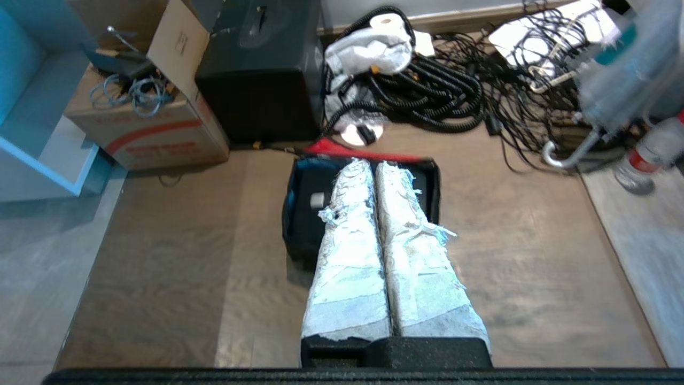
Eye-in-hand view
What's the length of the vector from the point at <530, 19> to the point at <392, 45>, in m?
0.411 meters.
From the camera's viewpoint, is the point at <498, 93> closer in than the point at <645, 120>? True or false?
False.
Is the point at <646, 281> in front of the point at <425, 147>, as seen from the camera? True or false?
True.
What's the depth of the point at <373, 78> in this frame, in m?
0.965 meters.
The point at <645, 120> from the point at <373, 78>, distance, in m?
0.619 meters.
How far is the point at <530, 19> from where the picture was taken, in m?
0.991 meters.
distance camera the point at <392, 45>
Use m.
0.987 meters.
